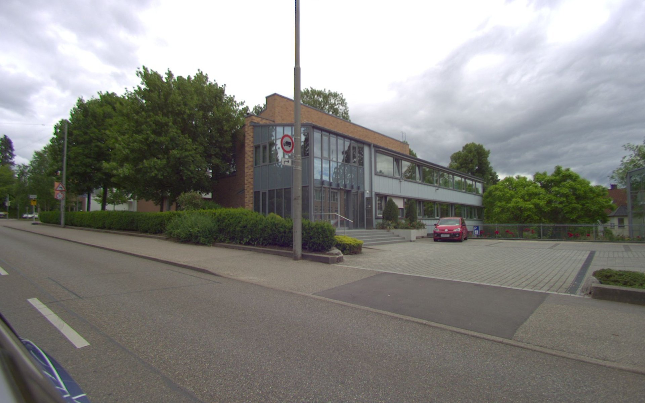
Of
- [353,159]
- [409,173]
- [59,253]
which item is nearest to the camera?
[59,253]

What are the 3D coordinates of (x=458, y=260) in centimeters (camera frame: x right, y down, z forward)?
(466, 191, 1108)

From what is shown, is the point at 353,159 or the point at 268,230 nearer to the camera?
the point at 268,230

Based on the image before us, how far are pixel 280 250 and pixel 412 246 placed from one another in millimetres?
7805

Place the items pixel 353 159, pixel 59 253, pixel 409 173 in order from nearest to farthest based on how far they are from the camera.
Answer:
pixel 59 253 < pixel 353 159 < pixel 409 173

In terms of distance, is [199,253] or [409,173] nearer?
[199,253]

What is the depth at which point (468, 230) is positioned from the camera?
23.2 meters

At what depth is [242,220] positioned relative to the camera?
43.4 ft

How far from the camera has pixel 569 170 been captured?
38.2m

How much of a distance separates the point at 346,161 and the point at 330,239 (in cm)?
1015

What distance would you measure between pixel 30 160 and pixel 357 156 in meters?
54.3

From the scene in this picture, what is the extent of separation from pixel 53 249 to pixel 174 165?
1150cm

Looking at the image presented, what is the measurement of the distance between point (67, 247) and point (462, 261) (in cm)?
1439

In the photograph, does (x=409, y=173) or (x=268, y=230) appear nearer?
(x=268, y=230)

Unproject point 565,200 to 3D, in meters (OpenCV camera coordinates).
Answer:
(26.35, 0.00, 35.65)

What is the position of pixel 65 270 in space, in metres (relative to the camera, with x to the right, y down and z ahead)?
(-5.92, 1.60, 7.87)

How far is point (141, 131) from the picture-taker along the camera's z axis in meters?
23.3

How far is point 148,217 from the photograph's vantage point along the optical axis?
63.2 feet

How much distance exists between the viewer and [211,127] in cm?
2586

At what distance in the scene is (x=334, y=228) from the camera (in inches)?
427

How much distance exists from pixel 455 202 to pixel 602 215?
16.7 metres

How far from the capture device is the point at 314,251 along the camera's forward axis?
10.8 metres

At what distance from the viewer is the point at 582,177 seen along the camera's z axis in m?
36.6
